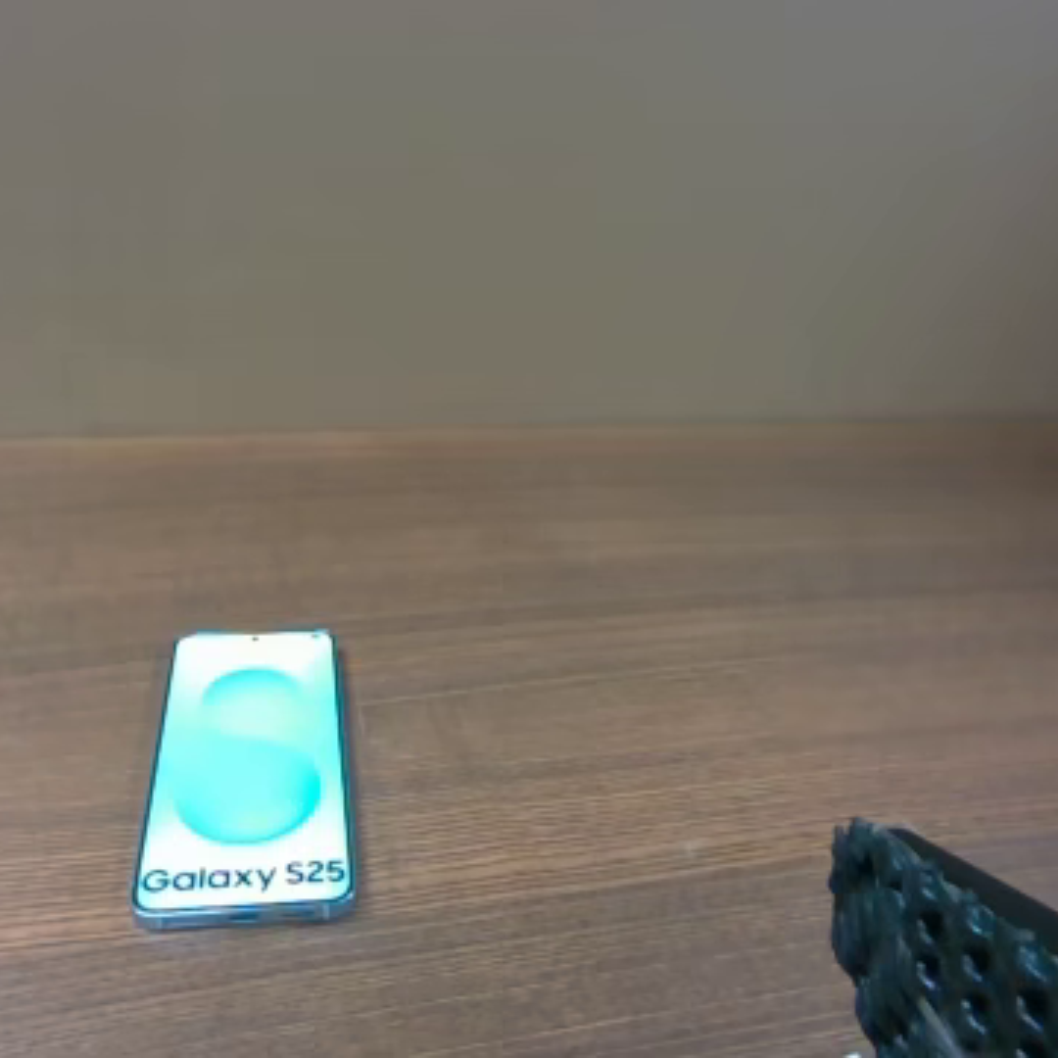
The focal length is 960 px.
check: width of the phone at pixel 248,850 < 54 mm? Return a boolean.
False
